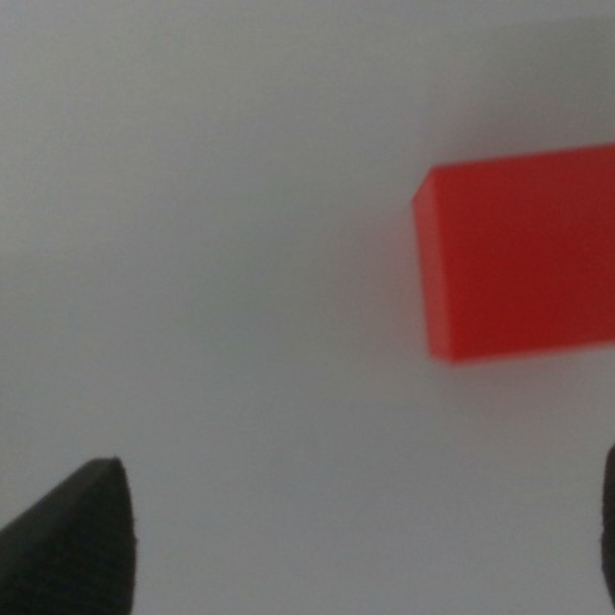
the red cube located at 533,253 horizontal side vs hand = right
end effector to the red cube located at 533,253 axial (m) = 0.092
